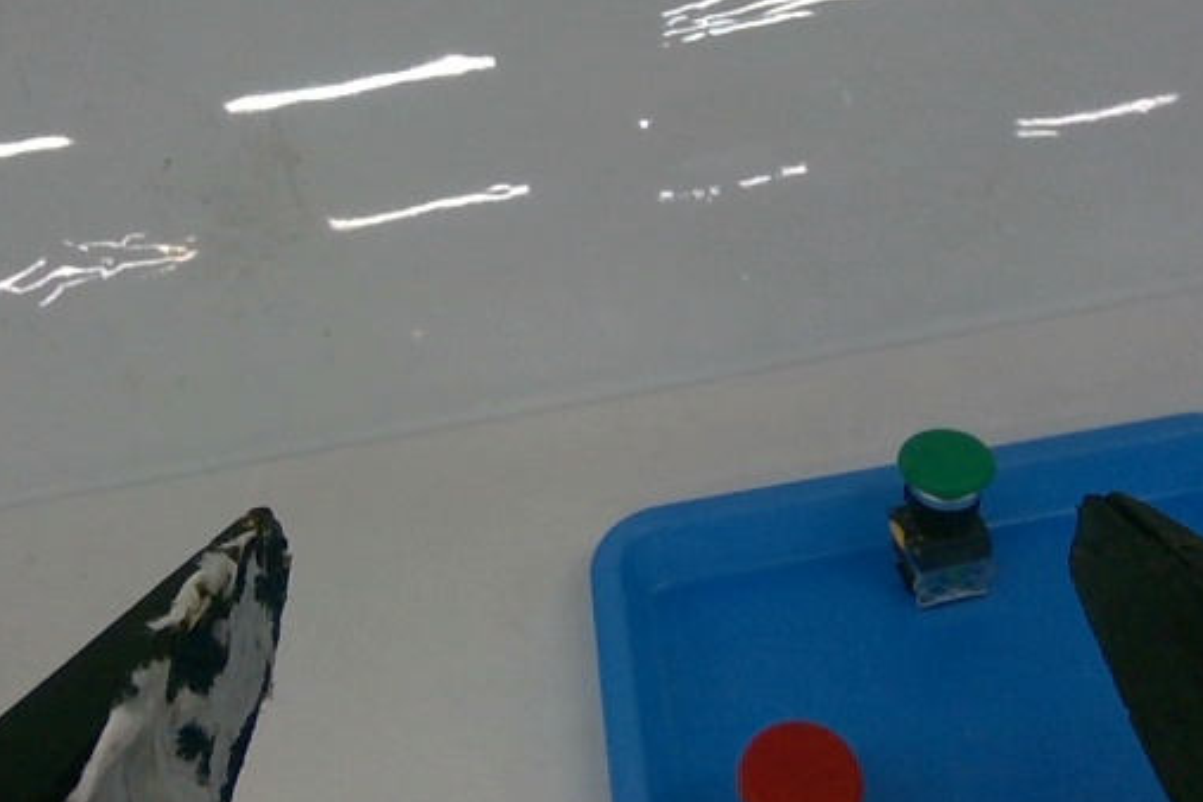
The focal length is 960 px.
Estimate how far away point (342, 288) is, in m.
0.587
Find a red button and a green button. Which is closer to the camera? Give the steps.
Red button: at (800, 772), depth ≈ 29.5 cm
Green button: at (943, 463), depth ≈ 39.0 cm
Depths: 29.5 < 39.0
Answer: red button
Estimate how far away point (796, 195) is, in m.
0.581
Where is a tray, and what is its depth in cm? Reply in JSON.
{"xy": [753, 608], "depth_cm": 43.5}
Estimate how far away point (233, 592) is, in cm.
8.5
